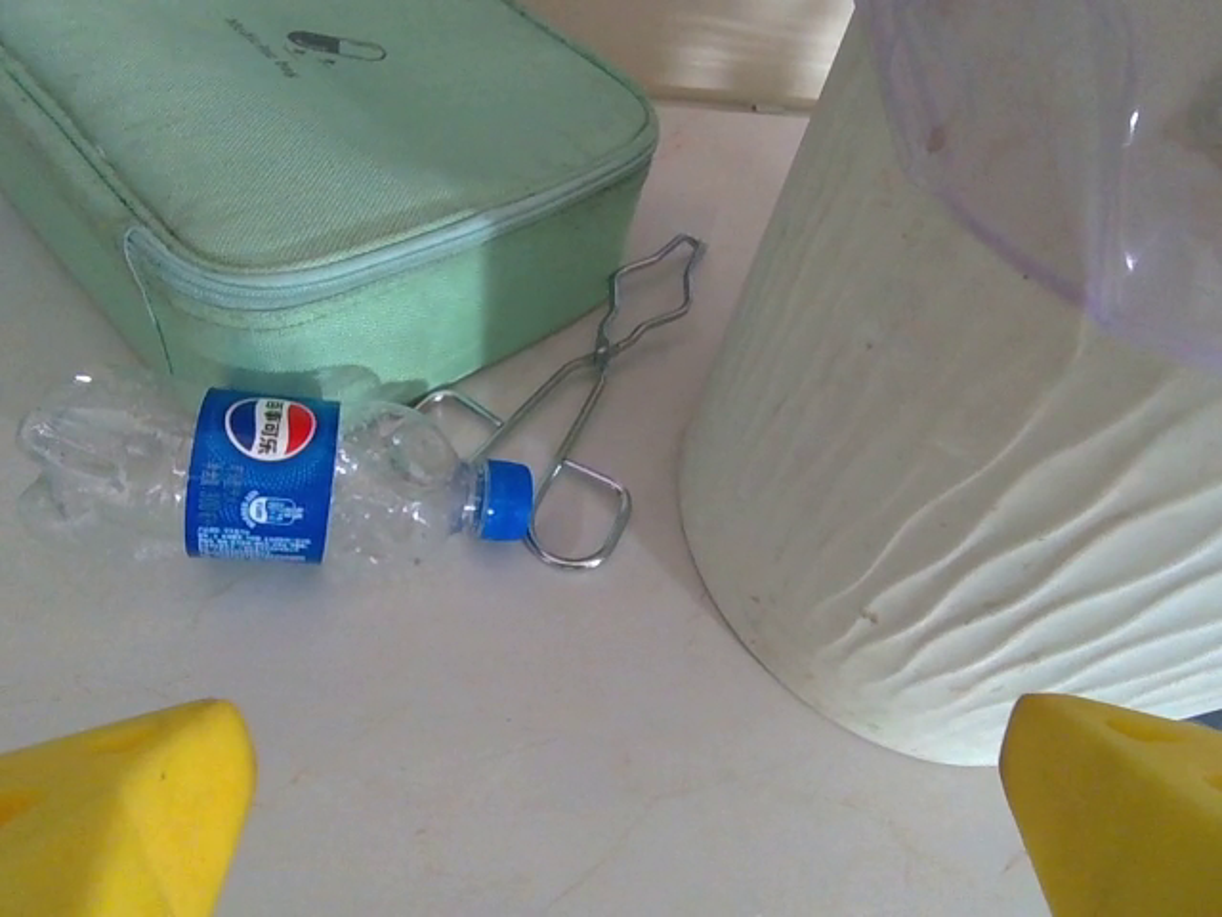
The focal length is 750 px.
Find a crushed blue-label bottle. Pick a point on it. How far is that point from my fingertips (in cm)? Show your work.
Where the fingertips would meet: pixel (624, 737), depth ≈ 9.4 cm
Crushed blue-label bottle: pixel (260, 482), depth ≈ 23.0 cm
Ahead = object depth − fingertip depth = 23.0 − 9.4 = 13.6 cm
Right of the fingertips ≈ -11.0 cm
Down from the fingertips ≈ -2.7 cm
Distance = √(ahead² + right² + down²) = √(13.6² + (-11.0)² + (-2.7)²) = 17.7 cm
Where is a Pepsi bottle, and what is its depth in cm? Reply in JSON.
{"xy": [155, 467], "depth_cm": 22.2}
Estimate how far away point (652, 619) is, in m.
0.29
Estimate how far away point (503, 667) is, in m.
0.27
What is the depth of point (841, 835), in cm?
26.2
